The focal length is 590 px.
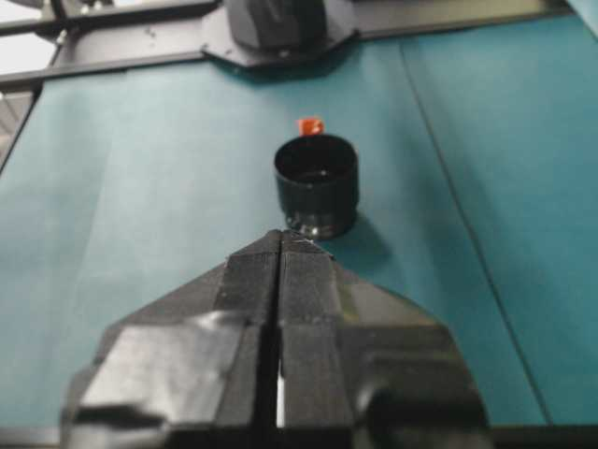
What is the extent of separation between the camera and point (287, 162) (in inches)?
19.99

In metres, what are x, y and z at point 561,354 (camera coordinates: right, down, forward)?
(0.173, 0.072, 0.403)

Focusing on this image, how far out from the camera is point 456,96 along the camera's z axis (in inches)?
25.87

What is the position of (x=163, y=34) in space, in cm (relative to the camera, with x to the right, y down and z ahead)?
(-21.6, -32.0, 85.5)

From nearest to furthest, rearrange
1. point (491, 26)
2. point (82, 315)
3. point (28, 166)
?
point (82, 315)
point (28, 166)
point (491, 26)

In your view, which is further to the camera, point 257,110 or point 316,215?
point 257,110

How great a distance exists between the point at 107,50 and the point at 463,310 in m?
0.657

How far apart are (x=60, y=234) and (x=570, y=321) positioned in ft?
1.460

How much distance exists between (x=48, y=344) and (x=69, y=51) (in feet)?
1.815

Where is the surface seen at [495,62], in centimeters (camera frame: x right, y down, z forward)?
(22.5, -23.1, 70.8)

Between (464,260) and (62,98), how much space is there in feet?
1.811

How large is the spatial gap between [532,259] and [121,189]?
1.284 feet

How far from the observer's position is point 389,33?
78.3 cm

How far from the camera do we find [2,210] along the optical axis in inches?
22.77

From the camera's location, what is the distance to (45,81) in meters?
0.777

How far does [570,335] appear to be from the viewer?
0.414m

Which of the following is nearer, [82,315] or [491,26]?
[82,315]

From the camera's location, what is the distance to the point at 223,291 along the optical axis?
0.266ft

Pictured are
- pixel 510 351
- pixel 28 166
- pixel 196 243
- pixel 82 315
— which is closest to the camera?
pixel 510 351

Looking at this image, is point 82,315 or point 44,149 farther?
point 44,149

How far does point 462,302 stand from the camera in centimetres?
44.4

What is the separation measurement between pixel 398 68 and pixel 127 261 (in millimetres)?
410

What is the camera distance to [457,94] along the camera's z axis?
2.172 feet
